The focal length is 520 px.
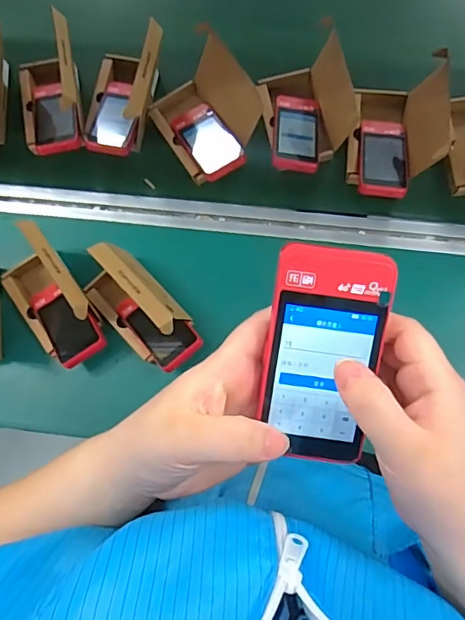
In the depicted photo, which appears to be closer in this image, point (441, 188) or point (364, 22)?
point (441, 188)

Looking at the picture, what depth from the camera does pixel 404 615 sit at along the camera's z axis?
0.256 metres

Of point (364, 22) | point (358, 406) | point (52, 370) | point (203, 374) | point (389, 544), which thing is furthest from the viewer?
point (364, 22)

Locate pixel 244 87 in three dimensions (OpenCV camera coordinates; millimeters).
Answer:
(16, -306, 709)

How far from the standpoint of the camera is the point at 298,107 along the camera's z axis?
0.760 metres

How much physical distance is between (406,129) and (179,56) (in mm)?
494

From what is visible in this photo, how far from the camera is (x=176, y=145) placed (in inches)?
29.76

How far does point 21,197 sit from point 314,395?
0.647 m

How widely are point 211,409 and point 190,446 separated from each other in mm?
26

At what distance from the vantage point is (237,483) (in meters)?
0.402

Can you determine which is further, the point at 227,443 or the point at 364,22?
the point at 364,22

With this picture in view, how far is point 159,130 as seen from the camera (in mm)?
763

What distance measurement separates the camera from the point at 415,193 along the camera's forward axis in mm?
730

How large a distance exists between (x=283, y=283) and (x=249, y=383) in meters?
0.061

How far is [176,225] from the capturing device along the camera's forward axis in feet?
2.424

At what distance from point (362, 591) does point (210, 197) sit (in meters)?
0.580

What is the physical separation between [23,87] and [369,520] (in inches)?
29.80

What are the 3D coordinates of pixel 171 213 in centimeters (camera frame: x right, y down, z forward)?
(-8.8, -13.9, 74.7)

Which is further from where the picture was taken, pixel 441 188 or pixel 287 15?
pixel 287 15

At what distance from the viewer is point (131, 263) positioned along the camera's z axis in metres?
0.653

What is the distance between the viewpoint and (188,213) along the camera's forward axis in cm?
74.4

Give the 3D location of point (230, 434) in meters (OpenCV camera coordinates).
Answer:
(-0.001, 0.063, 0.259)

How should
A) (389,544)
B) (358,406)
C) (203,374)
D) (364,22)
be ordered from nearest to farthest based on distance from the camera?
(358,406) → (203,374) → (389,544) → (364,22)
